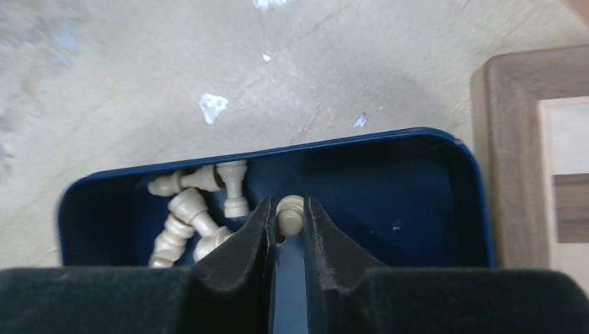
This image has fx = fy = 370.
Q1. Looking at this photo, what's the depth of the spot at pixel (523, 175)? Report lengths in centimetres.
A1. It's roughly 16.0 cm from the lens.

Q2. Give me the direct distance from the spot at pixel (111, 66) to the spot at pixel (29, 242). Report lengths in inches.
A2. It's about 5.0 in.

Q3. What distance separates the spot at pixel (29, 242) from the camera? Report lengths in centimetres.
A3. Somewhere near 23.7 cm.

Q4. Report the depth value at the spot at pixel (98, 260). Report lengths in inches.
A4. 7.3 in, roughly.

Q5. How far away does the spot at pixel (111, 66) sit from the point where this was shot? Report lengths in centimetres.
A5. That's 22.4 cm.

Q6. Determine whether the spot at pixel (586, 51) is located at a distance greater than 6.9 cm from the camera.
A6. Yep

